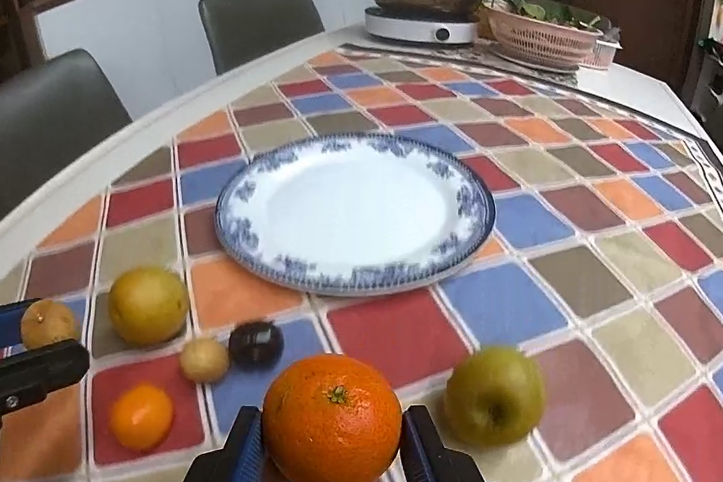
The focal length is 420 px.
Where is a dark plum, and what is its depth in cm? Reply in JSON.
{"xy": [256, 343], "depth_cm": 22.0}
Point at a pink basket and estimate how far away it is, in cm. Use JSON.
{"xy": [542, 32], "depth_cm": 56.3}
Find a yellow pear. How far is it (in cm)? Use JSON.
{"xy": [149, 305], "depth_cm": 22.0}
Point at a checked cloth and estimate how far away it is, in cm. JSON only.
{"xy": [635, 312], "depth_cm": 24.7}
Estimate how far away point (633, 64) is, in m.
1.579
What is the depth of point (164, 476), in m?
0.189
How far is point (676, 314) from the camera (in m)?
0.243
